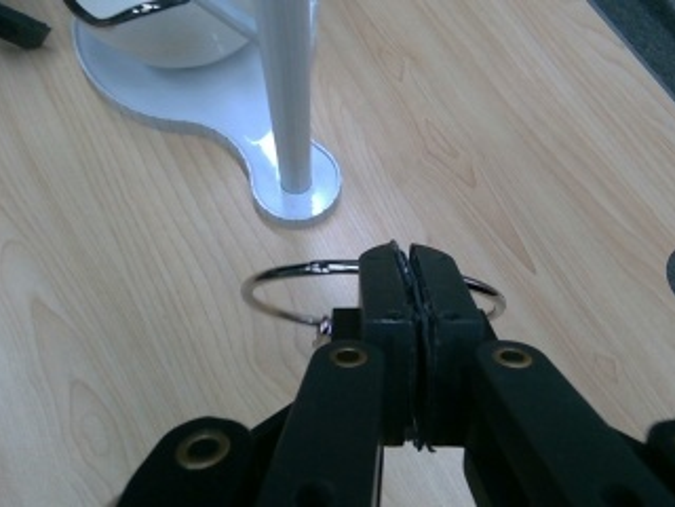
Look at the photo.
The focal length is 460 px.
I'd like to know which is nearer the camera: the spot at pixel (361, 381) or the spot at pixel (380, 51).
The spot at pixel (361, 381)
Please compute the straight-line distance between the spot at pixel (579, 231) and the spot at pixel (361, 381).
~11.6 inches
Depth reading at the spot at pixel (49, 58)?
~13.0 inches
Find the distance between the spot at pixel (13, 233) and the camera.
~11.5 inches
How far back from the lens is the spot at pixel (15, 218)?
~11.6 inches
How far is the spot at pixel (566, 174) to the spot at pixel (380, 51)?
~6.5 inches
